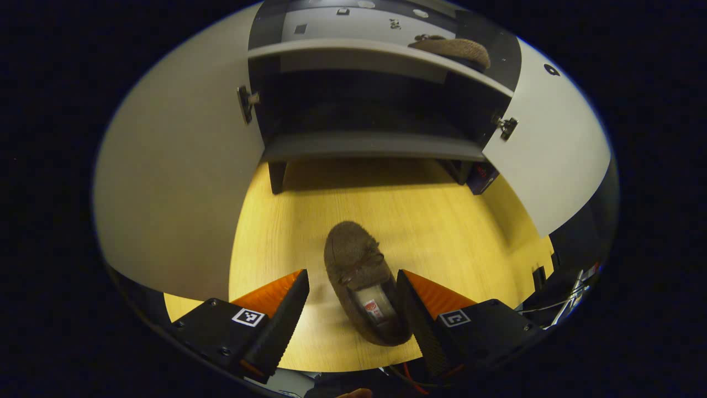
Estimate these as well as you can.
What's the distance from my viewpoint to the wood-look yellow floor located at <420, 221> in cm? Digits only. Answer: 34.6
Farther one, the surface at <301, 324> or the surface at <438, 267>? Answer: surface at <438, 267>
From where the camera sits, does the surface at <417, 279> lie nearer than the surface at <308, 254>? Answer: yes
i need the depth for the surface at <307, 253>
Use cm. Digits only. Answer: 28.0
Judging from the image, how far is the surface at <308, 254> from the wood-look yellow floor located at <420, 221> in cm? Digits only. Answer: 23.2
